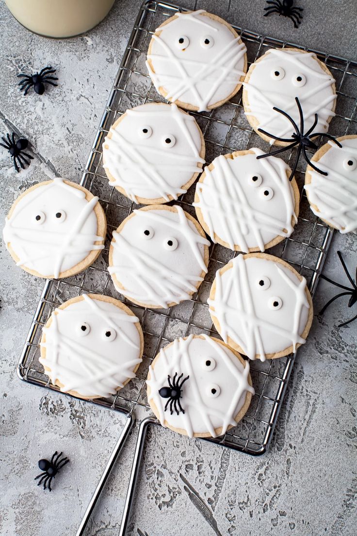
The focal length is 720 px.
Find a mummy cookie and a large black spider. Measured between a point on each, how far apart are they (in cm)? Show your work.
Mummy cookie: pixel (199, 386), depth ~ 47.1 cm
Large black spider: pixel (298, 140), depth ~ 46.4 cm
Difference in the image plane ~ 17.2 cm
Depth difference = 47.1 - 46.4 = 0.7 cm
Total distance = sqrt(difference in the image plane**2 + depth difference**2) = sqrt(17.2**2 + 0.7**2) = 17.2 cm
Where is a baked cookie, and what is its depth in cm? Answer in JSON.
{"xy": [261, 307], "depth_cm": 47.1}
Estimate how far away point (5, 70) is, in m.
0.509
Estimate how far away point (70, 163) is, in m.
0.505
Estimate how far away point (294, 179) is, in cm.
48.2
